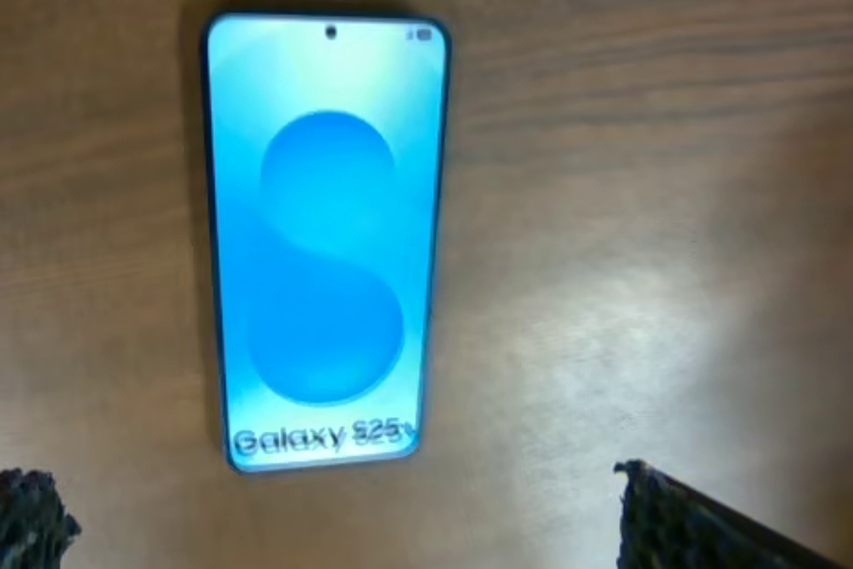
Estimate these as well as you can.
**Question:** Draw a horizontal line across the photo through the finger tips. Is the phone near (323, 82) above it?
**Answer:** yes

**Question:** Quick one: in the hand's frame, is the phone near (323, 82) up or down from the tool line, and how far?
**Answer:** up: 5.1 cm

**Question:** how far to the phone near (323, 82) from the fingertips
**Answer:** 12.7 cm

